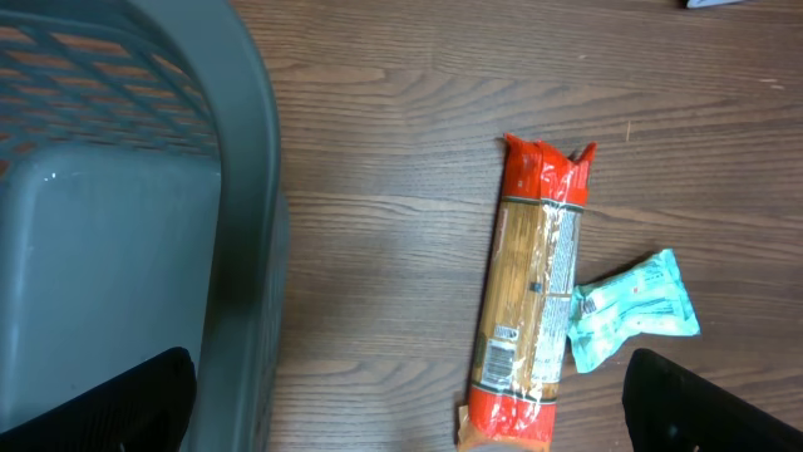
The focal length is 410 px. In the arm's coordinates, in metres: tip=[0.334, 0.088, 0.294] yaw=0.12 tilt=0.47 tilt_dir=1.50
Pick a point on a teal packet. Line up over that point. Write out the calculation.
Teal packet: at (634, 303)
Spot straight below the gripper: (372, 263)
Error right in the image: about 0.249 m
Error up in the image: about -0.037 m
Image right, in the arm's axes = (cos(yaw), sin(yaw)) = (cos(0.12), sin(0.12)) = (0.993, 0.120)
Image up, in the arm's axes = (-sin(yaw), cos(yaw)) = (-0.120, 0.993)
Move = error right * image right + error up * image up = 0.249 * (0.993, 0.120) + (-0.037) * (-0.120, 0.993) = (0.252, -0.007) m
New position = tip + move = (0.334, 0.088) + (0.252, -0.007) = (0.586, 0.081) m
Length of the move = sqrt(0.252^2 + (-0.007)^2) = 0.252 m
Lined up to begin with (within 0.02 m)? 0.252 >= 0.02, so no
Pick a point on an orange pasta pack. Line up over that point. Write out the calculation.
Orange pasta pack: at (508, 413)
Spot straight below the gripper: (372, 263)
Error right in the image: about 0.126 m
Error up in the image: about -0.138 m
Image right, in the arm's axes = (cos(yaw), sin(yaw)) = (cos(0.12), sin(0.12)) = (0.993, 0.120)
Image up, in the arm's axes = (-sin(yaw), cos(yaw)) = (-0.120, 0.993)
Move = error right * image right + error up * image up = 0.126 * (0.993, 0.120) + (-0.138) * (-0.120, 0.993) = (0.142, -0.122) m
New position = tip + move = (0.334, 0.088) + (0.142, -0.122) = (0.476, -0.034) m
Length of the move = sqrt(0.142^2 + (-0.122)^2) = 0.187 m
Lined up to begin with (within 0.02 m)? 0.187 >= 0.02, so no
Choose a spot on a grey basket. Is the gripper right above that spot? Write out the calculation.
Grey basket: at (141, 121)
Spot straight below the gripper: (372, 263)
Error right in the image: about -0.157 m
Error up in the image: about 0.104 m
Image right, in the arm's axes = (cos(yaw), sin(yaw)) = (cos(0.12), sin(0.12)) = (0.993, 0.120)
Image up, in the arm's axes = (-sin(yaw), cos(yaw)) = (-0.120, 0.993)
Move = error right * image right + error up * image up = -0.157 * (0.993, 0.120) + 0.104 * (-0.120, 0.993) = (-0.168, 0.084) m
New position = tip + move = (0.334, 0.088) + (-0.168, 0.084) = (0.166, 0.172) m
Length of the move = sqrt((-0.168)^2 + 0.084^2) = 0.188 m
Lined up (within 0.02 m)? 0.188 >= 0.02, so no
